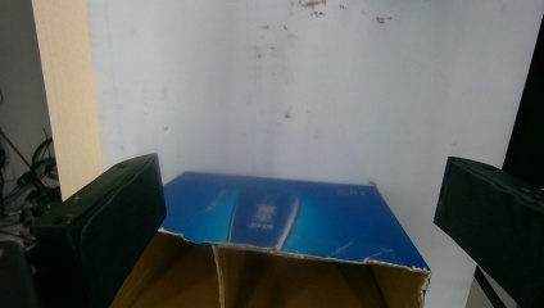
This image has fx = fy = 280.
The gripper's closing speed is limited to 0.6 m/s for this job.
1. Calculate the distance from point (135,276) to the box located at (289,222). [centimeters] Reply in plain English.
Looks like 17.0 cm.
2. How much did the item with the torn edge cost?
I can't tell from the photo what it cost.
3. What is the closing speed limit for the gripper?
0.6 m/s
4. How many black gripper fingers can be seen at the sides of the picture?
There are two, one on the left and one on the right.
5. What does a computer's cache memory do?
It keeps frequently used data close to the processor so it can be reached quickly.
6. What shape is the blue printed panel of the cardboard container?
It is a flat, four-sided panel that looks roughly rectangular.
